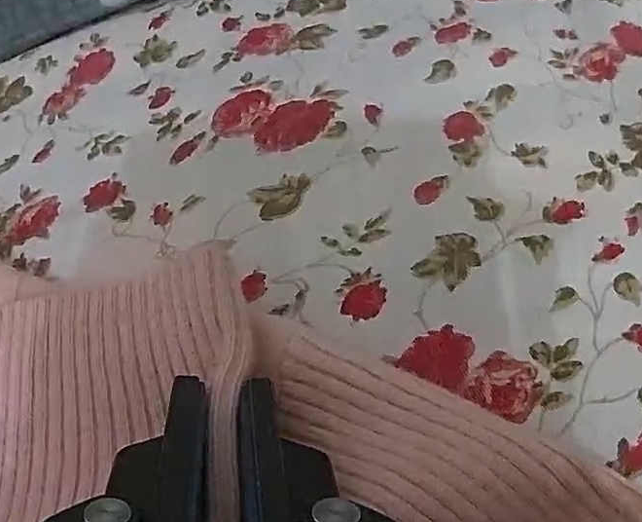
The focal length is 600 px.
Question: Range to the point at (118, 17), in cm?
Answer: roughly 23.0 cm

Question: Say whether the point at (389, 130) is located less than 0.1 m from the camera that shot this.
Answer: no

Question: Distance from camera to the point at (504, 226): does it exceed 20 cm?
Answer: no

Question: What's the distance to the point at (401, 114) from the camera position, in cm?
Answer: roughly 17.0 cm

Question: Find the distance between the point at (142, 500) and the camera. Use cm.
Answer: roughly 8.2 cm

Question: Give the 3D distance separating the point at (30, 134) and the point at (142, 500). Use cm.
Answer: roughly 17.0 cm

